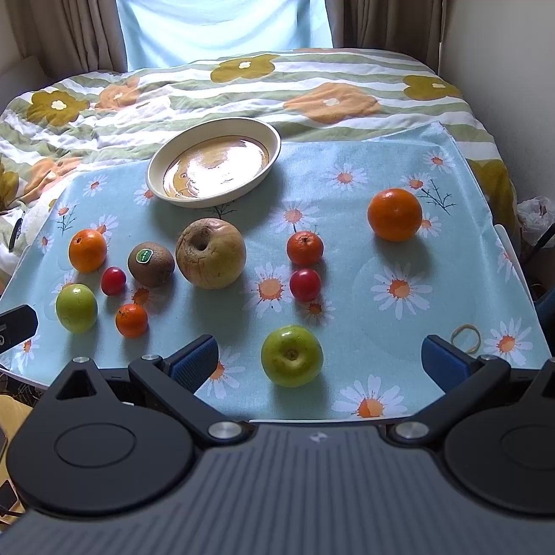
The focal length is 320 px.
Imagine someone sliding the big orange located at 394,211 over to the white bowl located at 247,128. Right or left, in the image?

Left.

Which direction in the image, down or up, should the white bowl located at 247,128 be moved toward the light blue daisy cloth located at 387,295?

Down.

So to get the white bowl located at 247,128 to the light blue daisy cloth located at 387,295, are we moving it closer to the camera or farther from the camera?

Closer.

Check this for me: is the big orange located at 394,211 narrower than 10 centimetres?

Yes.

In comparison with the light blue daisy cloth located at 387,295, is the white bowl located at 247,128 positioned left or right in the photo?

Left.

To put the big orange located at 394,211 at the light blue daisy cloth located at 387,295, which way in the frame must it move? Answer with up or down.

Down.

